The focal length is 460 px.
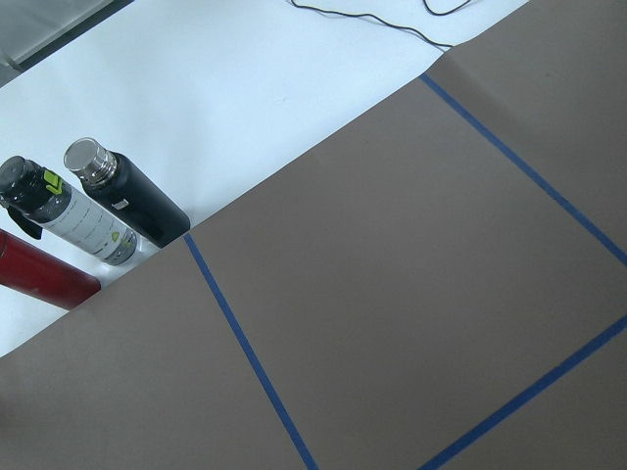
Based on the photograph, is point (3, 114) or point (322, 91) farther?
point (3, 114)

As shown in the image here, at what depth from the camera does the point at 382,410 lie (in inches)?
19.13

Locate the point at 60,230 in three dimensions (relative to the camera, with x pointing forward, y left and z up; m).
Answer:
(0.610, 0.340, 0.010)

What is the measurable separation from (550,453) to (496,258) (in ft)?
0.674

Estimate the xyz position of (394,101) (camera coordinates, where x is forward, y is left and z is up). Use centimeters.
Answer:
(64.3, -11.3, 19.3)

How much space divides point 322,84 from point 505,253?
1.528ft

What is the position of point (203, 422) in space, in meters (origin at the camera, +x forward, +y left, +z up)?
(0.523, 0.127, -0.212)

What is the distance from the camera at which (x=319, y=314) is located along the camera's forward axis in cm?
54.4

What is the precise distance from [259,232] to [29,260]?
29.8 cm

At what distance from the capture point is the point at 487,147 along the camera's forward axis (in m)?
0.583

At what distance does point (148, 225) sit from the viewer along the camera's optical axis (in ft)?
2.162

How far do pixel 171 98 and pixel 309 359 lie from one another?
0.614 meters

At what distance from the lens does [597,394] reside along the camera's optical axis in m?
0.448

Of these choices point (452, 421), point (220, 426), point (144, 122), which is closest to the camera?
point (452, 421)

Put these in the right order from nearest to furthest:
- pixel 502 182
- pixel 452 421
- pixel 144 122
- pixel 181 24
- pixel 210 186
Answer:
pixel 452 421, pixel 502 182, pixel 210 186, pixel 144 122, pixel 181 24

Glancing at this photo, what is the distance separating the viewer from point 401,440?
0.470 metres

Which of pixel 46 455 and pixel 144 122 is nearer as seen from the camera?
pixel 46 455

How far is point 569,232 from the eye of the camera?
0.517 meters

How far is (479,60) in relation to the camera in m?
0.640

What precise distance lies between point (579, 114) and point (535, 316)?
0.274 metres

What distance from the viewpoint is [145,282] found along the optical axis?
613mm

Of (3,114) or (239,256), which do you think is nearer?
(239,256)

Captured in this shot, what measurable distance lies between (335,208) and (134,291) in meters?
0.291
